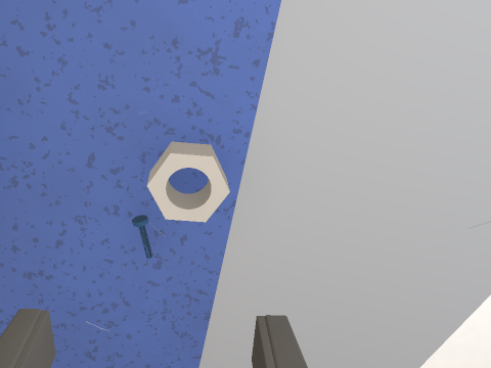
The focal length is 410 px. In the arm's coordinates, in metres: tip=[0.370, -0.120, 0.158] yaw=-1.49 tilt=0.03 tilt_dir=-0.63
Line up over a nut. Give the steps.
Nut: pixel (184, 201)
Spot straight below the gripper: (169, 176)
Offset right in the picture ≈ 0.009 m
Offset up in the picture ≈ -0.010 m
Picture right, in the arm's axes = (cos(yaw), sin(yaw)) = (cos(-1.49), sin(-1.49)) = (0.081, -0.997)
Picture up, in the arm's axes = (-sin(yaw), cos(yaw)) = (0.997, 0.081)
Move = offset right × picture right + offset up × picture up = 0.009 × (0.081, -0.997) + (-0.010) × (0.997, 0.081) = (-0.009, -0.010) m
New position = tip + move = (0.370, -0.120) + (-0.009, -0.010) = (0.361, -0.130) m
Distance to move = √((-0.009)² + (-0.010)²) = 0.013 m
Lined up before moving (within 0.02 m)? 0.013 < 0.02, so yes
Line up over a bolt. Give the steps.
Bolt: pixel (144, 237)
Spot straight below the gripper: (169, 176)
Offset right in the picture ≈ -0.014 m
Offset up in the picture ≈ -0.037 m
Picture right, in the arm's axes = (cos(yaw), sin(yaw)) = (cos(-1.49), sin(-1.49)) = (0.081, -0.997)
Picture up, in the arm's axes = (-sin(yaw), cos(yaw)) = (0.997, 0.081)
Move = offset right × picture right + offset up × picture up = -0.014 × (0.081, -0.997) + (-0.037) × (0.997, 0.081) = (-0.038, 0.011) m
New position = tip + move = (0.370, -0.120) + (-0.038, 0.011) = (0.332, -0.109) m
Distance to move = √((-0.038)² + 0.011²) = 0.040 m
Lined up before moving (within 0.02 m)? 0.040 ≥ 0.02, so no
